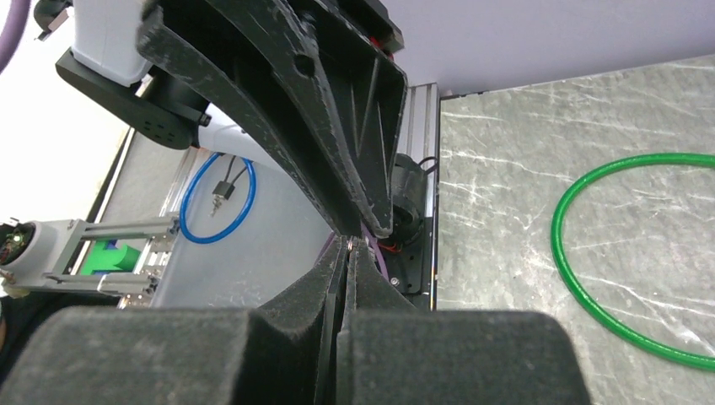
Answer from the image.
Pixel (72,121) — depth? About 2.179 m.
From where this photo was taken, how far away is pixel (243,24)? About 0.124 m.
Measured from the camera, is pixel (303,49) farther than pixel (61,67)? No.
Could you estimate how much farther pixel (187,170) is from the camera than pixel (206,333)? About 0.787 m.
How far is pixel (95,199) away from pixel (72,121)? About 0.480 m.
depth of pixel (95,199) About 2.252 m.
